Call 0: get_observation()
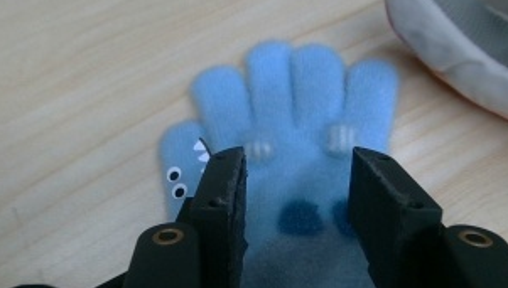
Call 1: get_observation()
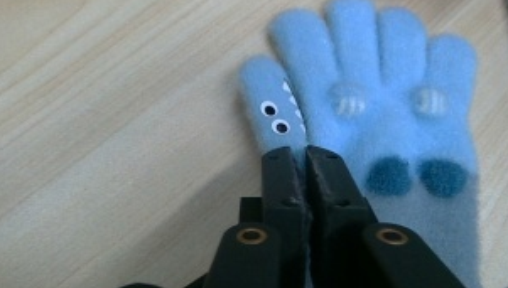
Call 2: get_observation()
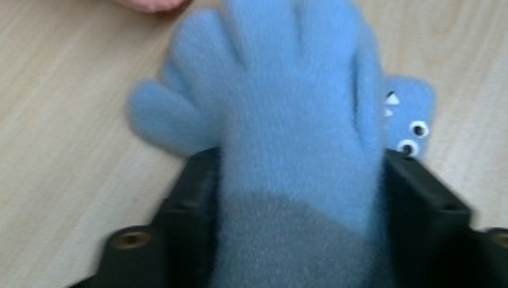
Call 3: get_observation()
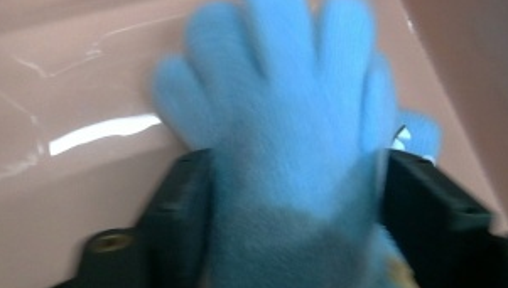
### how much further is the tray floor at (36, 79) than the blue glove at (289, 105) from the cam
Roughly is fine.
roughly 4cm

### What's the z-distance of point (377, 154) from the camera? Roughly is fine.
roughly 10cm

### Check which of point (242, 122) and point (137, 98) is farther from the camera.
point (137, 98)

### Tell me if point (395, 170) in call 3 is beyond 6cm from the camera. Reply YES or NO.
YES

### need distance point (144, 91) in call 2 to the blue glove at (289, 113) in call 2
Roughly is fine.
roughly 5cm

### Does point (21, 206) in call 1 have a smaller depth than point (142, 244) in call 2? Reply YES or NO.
NO

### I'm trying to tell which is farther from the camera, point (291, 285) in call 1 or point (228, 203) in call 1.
point (228, 203) in call 1

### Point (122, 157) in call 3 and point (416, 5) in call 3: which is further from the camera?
point (416, 5) in call 3

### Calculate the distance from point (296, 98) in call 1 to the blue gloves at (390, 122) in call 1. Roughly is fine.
roughly 3cm

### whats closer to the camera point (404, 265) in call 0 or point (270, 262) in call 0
point (404, 265) in call 0

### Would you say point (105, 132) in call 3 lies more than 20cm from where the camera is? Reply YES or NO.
NO

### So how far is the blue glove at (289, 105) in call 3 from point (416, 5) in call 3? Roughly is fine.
roughly 10cm

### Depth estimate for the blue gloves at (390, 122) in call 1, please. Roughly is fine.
roughly 12cm

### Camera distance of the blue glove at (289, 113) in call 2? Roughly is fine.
roughly 9cm

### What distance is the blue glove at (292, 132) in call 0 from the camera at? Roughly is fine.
roughly 13cm

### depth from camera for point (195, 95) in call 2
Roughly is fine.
roughly 10cm

